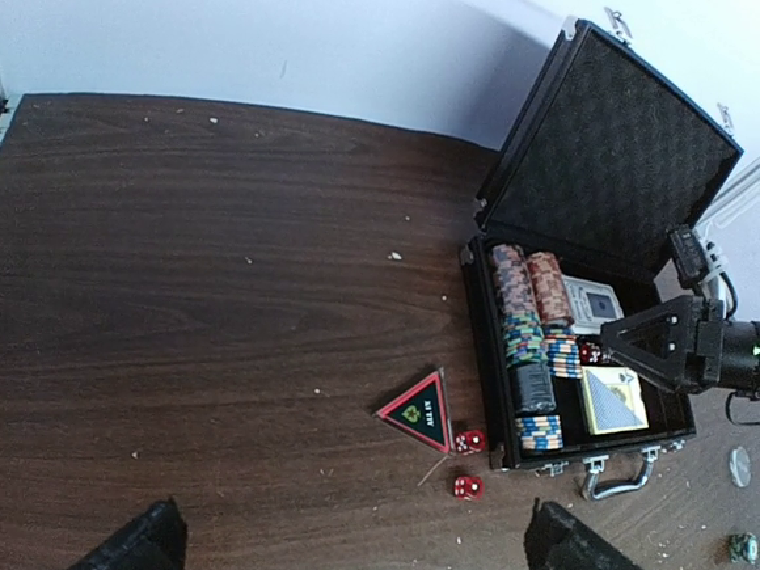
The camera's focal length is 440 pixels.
**Straight-line distance, gripper fingertips to the red-edged triangular marker?**
22.9 cm

**From the wrist camera view, how far is the red die at 467,486 from the fingertips?**
23.0 cm

